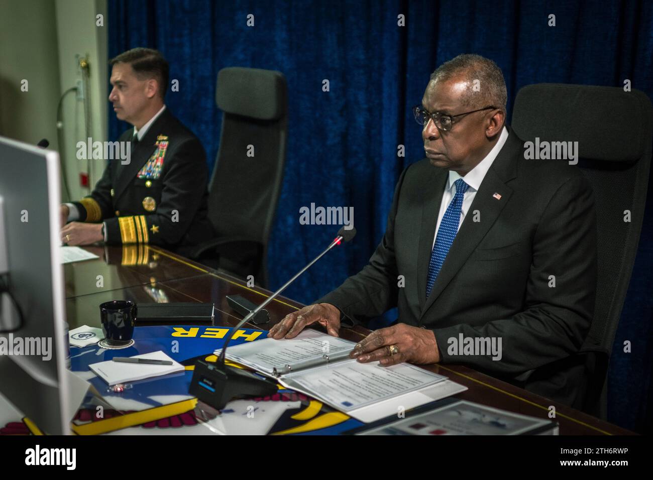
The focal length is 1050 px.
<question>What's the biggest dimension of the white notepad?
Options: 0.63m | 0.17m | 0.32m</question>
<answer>0.17m</answer>
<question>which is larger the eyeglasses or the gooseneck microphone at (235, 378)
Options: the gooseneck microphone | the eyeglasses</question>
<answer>the gooseneck microphone</answer>
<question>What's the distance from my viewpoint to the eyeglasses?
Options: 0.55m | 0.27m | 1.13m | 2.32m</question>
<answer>2.32m</answer>
